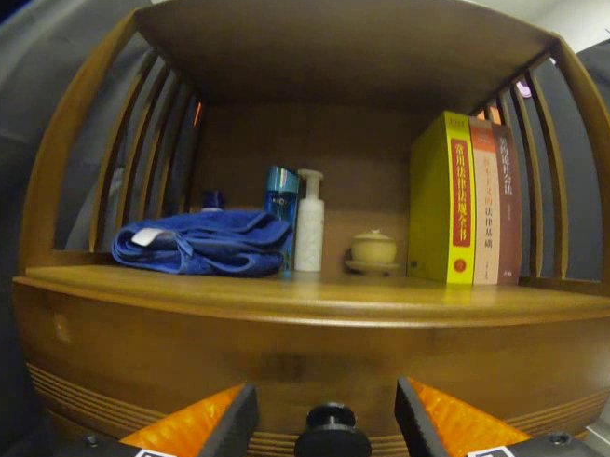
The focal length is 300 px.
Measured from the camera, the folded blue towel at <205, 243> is 28.3 cm away.
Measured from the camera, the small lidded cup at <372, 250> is 45.6 cm away.
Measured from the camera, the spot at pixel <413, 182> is 52.3 cm away.
